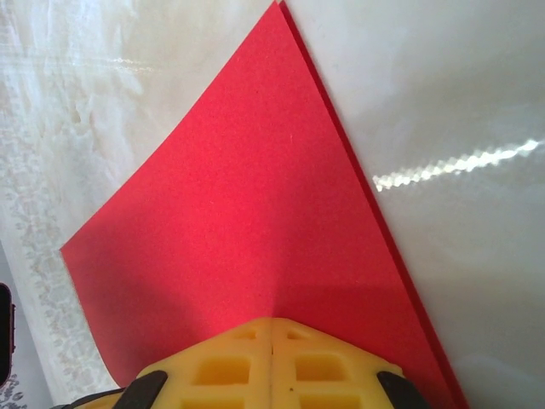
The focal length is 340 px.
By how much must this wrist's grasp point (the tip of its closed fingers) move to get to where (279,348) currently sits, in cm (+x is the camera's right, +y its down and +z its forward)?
(0.1, -0.5, -2.1)

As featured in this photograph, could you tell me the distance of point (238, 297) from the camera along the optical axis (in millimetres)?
100

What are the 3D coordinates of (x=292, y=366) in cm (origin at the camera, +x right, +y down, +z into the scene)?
(0.4, 3.1, 6.6)

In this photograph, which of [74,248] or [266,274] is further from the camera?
[74,248]

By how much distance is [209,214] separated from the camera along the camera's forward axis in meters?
0.101

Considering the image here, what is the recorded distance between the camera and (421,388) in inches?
2.49

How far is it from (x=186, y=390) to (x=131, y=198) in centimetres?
9.9

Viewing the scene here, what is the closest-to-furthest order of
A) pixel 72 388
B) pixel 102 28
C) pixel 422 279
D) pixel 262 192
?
pixel 422 279 → pixel 262 192 → pixel 102 28 → pixel 72 388

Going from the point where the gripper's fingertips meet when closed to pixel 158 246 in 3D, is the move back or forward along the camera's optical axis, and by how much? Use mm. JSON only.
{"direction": "forward", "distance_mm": 39}

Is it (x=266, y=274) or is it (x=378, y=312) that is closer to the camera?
(x=378, y=312)

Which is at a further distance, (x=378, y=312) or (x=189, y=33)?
(x=189, y=33)

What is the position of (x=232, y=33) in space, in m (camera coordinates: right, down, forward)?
(-0.010, -0.042, 0.080)

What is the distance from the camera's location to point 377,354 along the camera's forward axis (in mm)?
69

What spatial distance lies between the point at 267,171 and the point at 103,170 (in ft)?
0.364

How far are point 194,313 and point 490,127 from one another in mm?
108

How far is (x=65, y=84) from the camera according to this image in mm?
167

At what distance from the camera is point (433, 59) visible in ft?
0.169

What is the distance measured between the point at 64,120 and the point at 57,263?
15.2cm

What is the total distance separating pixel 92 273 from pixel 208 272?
134mm

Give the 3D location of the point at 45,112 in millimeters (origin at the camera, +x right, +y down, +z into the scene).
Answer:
(-138, -58, 201)

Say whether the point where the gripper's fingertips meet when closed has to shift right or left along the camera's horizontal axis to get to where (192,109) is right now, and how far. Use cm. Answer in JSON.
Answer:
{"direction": "left", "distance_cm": 2.4}

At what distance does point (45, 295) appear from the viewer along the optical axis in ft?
1.175

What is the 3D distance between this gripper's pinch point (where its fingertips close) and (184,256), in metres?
0.044

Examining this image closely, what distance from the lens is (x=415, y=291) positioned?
0.062 meters

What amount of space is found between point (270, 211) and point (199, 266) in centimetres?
4.3

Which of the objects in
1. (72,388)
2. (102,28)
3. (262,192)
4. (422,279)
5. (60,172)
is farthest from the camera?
(72,388)

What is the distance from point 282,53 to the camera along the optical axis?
0.226 feet
